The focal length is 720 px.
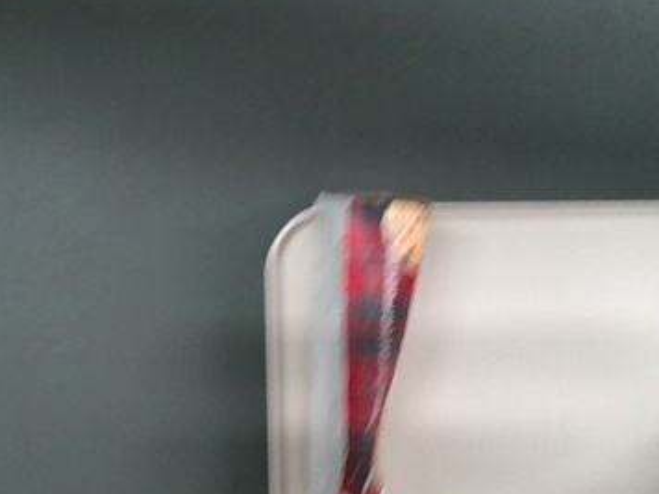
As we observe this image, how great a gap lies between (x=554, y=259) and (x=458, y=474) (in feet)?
0.479

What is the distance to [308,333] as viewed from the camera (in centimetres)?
42.7

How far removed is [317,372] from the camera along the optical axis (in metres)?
0.419

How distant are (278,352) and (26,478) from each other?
16.3 centimetres

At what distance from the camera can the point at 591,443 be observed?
46.6cm

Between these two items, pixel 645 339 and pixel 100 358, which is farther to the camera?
pixel 645 339

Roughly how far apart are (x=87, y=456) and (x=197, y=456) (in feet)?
0.208

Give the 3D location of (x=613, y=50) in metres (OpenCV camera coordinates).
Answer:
(0.174, -0.121, 0.467)

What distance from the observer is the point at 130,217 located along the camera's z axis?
404 mm

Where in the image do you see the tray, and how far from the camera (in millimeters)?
(595, 370), 466 millimeters

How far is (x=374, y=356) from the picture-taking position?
343 millimetres

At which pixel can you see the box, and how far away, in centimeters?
[363,404], 34.8 centimeters

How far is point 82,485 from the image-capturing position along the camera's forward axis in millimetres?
399

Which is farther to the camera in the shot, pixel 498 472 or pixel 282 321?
pixel 498 472

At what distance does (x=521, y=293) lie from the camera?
1.491 ft

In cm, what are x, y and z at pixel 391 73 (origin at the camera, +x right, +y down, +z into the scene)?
(3.6, -10.3, 43.7)

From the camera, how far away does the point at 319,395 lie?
16.29 inches

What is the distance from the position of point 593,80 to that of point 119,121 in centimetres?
28.9

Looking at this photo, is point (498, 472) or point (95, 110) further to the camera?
point (498, 472)
